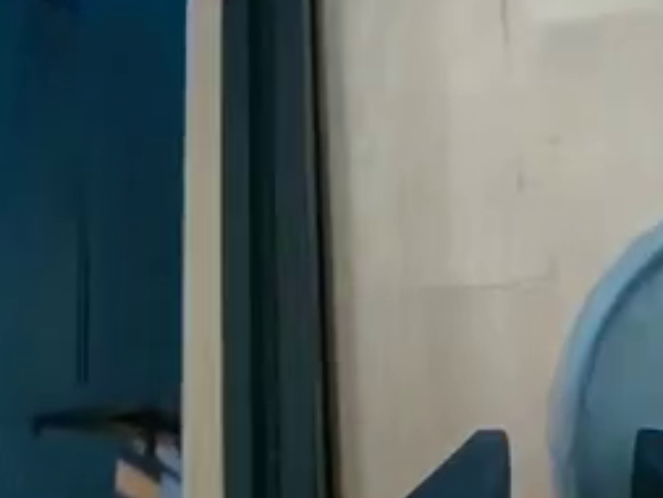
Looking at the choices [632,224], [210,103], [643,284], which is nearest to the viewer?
[643,284]

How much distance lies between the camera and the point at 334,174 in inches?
8.34

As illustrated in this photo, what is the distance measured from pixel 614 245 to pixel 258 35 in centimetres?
9.9

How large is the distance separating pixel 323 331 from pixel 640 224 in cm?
7.8

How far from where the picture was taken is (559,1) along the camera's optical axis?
0.692 ft

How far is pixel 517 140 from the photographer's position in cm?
20.2

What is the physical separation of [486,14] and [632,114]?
0.046 metres

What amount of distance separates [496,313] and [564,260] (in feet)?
0.065

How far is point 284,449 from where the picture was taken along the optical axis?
0.182m

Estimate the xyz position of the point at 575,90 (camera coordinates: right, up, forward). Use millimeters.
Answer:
(59, 39, 202)

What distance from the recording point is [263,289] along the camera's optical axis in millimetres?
195

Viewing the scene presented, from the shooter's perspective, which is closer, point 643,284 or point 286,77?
point 643,284

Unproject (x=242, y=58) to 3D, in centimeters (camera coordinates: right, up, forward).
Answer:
(-2.0, 4.5, 21.2)

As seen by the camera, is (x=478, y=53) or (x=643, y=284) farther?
(x=478, y=53)

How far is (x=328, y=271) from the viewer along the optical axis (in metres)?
0.204

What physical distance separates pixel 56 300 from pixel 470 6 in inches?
20.19

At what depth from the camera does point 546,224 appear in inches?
7.62

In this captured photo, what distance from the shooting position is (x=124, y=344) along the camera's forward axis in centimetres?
63.2

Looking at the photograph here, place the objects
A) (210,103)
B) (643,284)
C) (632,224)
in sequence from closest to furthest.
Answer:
(643,284) < (632,224) < (210,103)

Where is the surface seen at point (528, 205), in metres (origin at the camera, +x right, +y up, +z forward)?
(0.046, 0.010, 0.196)

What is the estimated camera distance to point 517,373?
7.26 inches

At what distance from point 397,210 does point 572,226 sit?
1.65 inches
